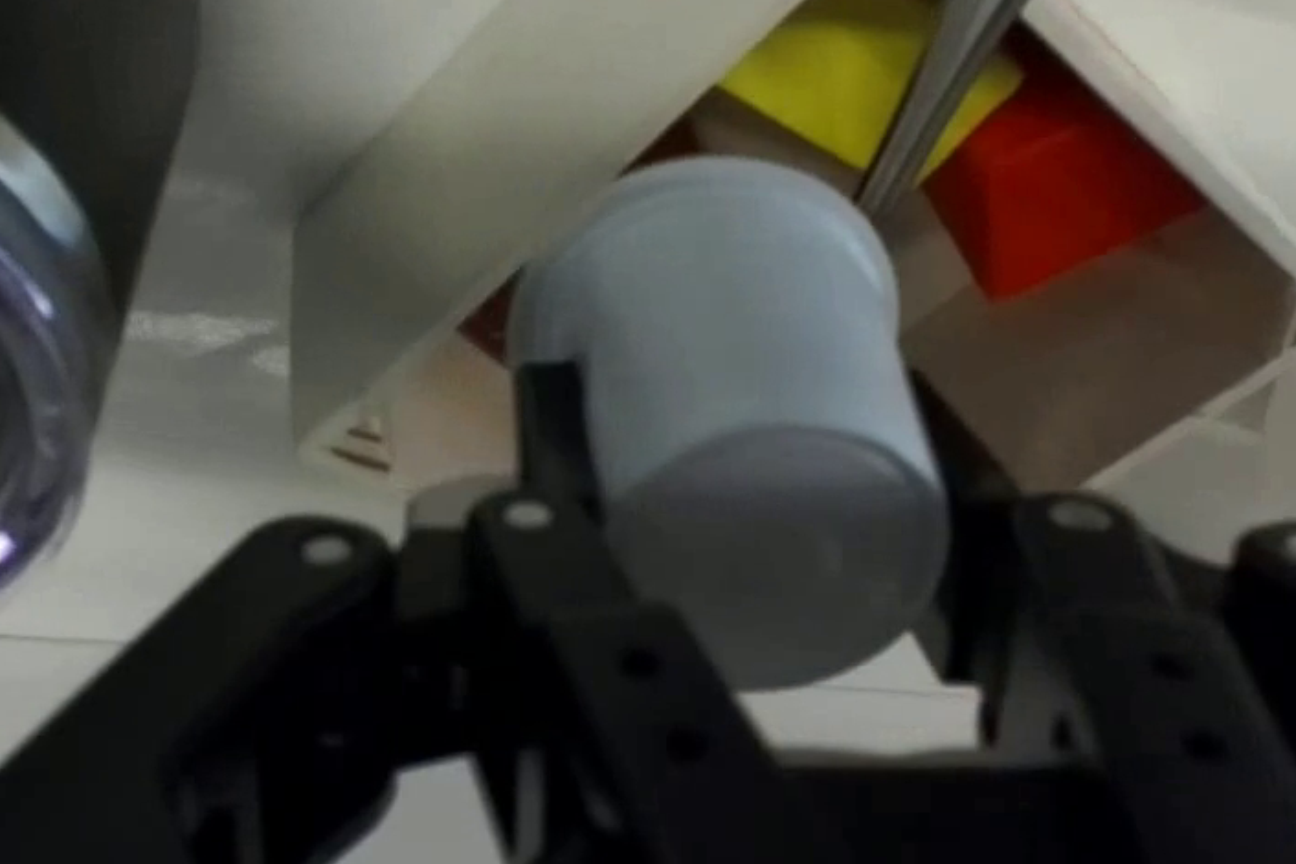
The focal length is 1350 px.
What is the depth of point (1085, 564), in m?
0.12
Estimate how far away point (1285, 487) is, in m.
0.29
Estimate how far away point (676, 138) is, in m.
0.23
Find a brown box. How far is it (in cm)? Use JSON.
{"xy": [569, 79], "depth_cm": 21.4}
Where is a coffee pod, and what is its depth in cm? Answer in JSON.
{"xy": [737, 356], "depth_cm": 14.6}
